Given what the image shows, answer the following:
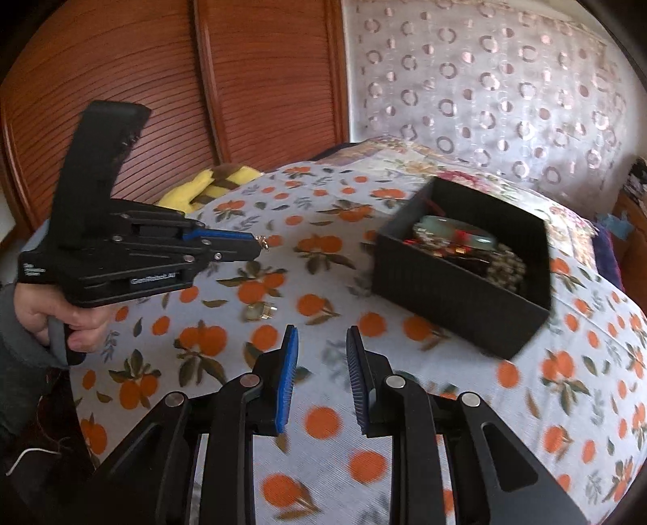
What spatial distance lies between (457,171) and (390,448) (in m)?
1.249

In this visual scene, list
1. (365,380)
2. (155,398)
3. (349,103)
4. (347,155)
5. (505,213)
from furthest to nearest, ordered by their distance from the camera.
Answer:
(349,103), (347,155), (505,213), (155,398), (365,380)

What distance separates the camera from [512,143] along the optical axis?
1.262m

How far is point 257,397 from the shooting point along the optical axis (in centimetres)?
7.3

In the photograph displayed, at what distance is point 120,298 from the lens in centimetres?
9.6

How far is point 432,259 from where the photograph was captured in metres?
0.134

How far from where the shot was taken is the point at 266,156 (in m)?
0.924

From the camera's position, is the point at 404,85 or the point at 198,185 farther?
the point at 404,85

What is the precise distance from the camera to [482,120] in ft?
4.311

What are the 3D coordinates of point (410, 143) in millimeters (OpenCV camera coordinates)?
(501, -730, 1215)

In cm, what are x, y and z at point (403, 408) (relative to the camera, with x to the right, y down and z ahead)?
(2.4, 4.0, 6.3)

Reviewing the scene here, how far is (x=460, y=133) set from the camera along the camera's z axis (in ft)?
4.936

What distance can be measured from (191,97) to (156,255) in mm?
810

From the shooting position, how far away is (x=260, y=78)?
712 millimetres

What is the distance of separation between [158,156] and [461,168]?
131.8 cm

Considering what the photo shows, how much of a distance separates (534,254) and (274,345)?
23.4cm

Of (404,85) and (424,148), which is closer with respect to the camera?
(424,148)

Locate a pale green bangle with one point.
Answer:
[457,236]
